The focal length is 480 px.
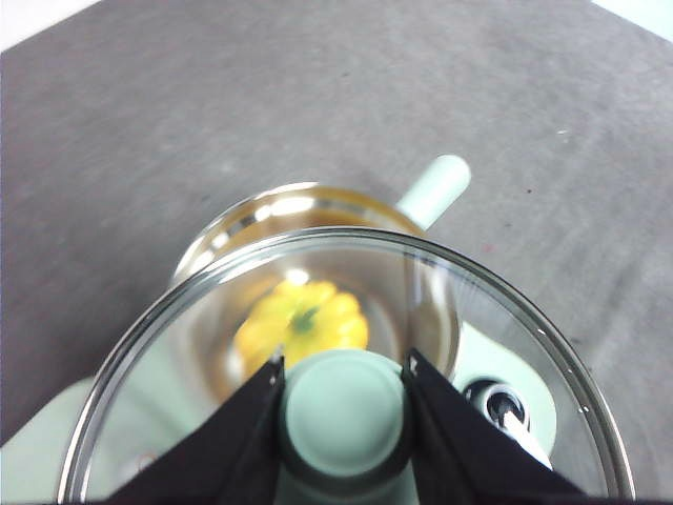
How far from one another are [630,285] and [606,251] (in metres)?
0.038

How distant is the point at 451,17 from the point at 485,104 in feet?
0.522

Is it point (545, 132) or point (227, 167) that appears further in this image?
point (545, 132)

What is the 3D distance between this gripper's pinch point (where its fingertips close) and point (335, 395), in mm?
21

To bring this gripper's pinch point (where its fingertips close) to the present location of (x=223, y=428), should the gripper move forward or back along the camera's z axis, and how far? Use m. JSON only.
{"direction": "back", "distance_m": 0.038}

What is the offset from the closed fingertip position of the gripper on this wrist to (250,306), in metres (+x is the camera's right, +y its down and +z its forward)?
(-0.033, -0.011, 0.042)

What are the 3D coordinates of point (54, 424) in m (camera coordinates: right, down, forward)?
(-0.156, 0.092, 0.258)

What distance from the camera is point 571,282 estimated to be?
0.448 meters

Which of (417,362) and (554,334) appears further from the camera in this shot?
(554,334)

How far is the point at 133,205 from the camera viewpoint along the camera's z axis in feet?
1.418

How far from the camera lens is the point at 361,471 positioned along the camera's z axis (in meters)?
0.094

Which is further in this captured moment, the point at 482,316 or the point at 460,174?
the point at 460,174

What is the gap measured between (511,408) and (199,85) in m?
0.436

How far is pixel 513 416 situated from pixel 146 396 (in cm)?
23.2

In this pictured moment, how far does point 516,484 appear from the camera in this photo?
0.224 feet

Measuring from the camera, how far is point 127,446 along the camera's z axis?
144mm

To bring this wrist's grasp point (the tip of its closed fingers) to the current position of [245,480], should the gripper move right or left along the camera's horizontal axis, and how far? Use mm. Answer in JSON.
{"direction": "left", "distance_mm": 19}

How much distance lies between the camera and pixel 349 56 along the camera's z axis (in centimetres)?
56.9

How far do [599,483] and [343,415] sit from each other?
0.086m

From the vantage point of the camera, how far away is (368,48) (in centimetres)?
57.9

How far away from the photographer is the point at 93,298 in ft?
1.265

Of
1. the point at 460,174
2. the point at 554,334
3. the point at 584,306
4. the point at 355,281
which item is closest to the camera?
the point at 554,334

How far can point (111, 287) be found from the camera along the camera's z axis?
39.2 cm

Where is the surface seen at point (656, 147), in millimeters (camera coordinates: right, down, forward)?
(358, -121, 550)

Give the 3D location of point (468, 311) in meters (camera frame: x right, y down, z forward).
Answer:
(0.043, 0.021, 0.166)

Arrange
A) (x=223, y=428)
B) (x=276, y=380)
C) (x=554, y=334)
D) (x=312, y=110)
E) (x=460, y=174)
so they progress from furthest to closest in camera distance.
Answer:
(x=312, y=110)
(x=460, y=174)
(x=554, y=334)
(x=276, y=380)
(x=223, y=428)

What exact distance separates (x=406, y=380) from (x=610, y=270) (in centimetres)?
42.6
